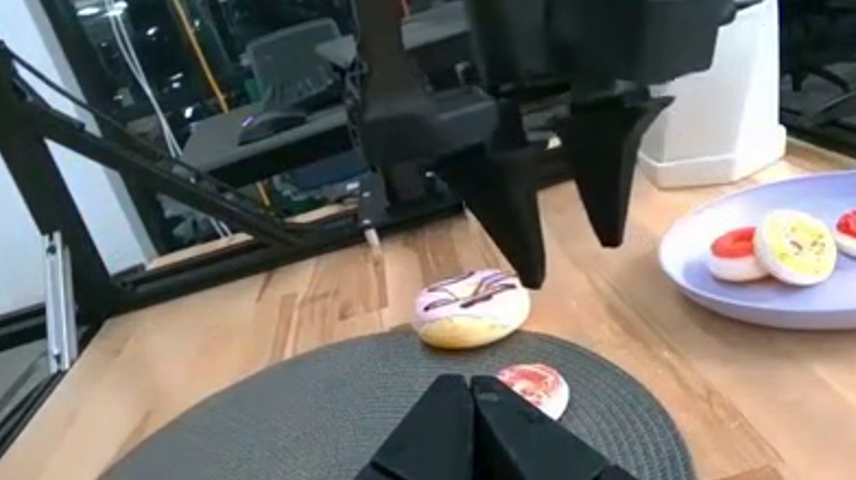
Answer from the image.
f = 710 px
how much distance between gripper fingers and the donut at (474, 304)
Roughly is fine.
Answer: 14 in.
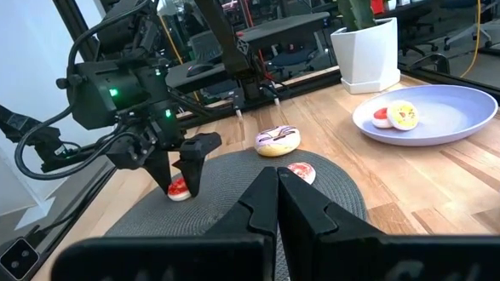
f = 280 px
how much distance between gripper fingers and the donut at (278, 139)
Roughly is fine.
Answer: 14 in.
